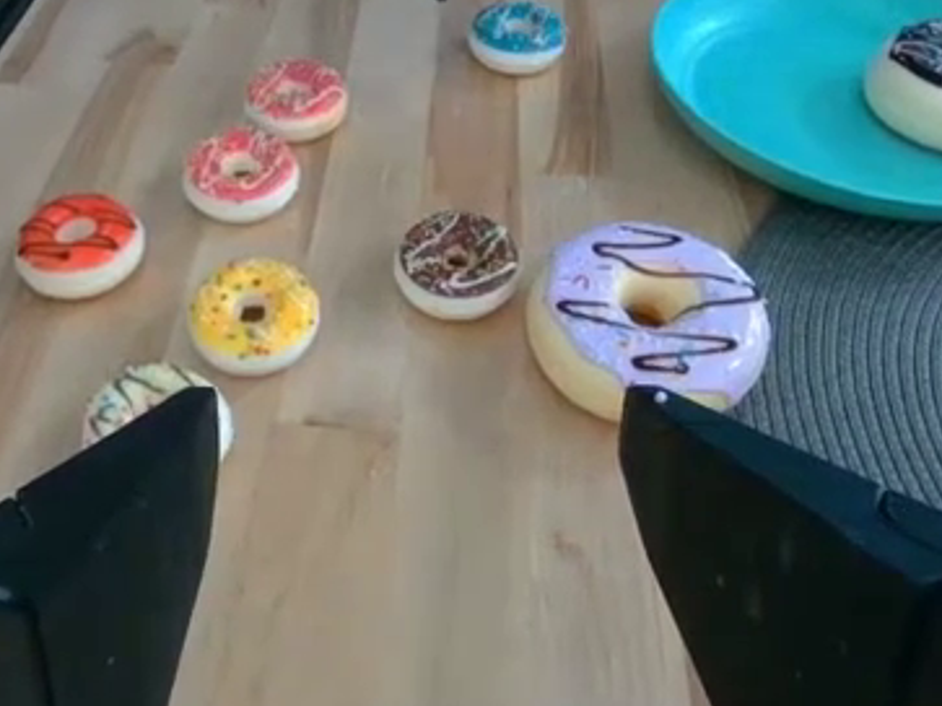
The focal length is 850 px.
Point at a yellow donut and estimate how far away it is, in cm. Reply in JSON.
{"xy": [255, 297], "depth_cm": 31.4}
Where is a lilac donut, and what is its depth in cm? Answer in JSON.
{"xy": [650, 310], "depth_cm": 30.6}
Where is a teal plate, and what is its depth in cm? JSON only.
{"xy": [769, 32], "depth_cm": 44.8}
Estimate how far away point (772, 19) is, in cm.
45.0
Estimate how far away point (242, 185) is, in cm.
35.5
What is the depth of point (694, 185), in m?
0.377
